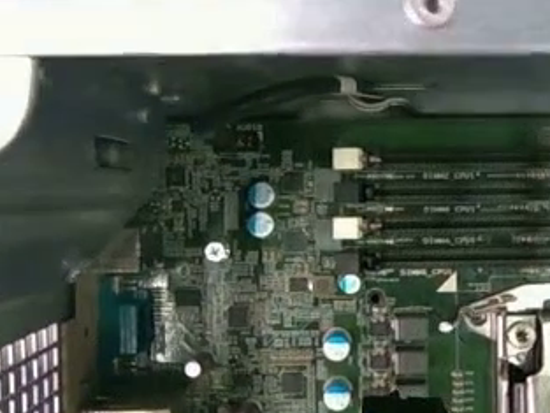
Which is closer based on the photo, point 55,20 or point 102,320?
point 55,20

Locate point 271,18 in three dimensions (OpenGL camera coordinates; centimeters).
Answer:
(0.0, 2.0, -7.3)

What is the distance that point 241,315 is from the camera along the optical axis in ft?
0.744

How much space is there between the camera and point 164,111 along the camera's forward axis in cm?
18.1

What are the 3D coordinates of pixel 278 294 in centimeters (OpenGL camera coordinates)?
(0.2, -2.8, -22.6)

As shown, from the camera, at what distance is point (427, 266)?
0.723 ft

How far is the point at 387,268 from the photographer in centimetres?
22.1

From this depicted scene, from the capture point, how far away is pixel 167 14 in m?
0.073

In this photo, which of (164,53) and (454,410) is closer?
(164,53)

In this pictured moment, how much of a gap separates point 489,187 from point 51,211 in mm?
139

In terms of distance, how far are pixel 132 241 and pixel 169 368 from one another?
0.158 feet

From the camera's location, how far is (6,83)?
76 mm

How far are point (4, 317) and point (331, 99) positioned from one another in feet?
0.329

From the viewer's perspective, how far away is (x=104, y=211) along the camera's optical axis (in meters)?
0.156

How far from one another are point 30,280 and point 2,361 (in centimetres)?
3.4

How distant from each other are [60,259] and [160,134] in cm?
4.6

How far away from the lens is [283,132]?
22.5cm

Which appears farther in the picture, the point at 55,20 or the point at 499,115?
the point at 499,115

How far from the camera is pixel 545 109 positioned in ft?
0.670

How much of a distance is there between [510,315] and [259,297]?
80 millimetres

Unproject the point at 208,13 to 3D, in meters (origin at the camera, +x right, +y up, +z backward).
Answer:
(-0.007, 0.020, -0.073)
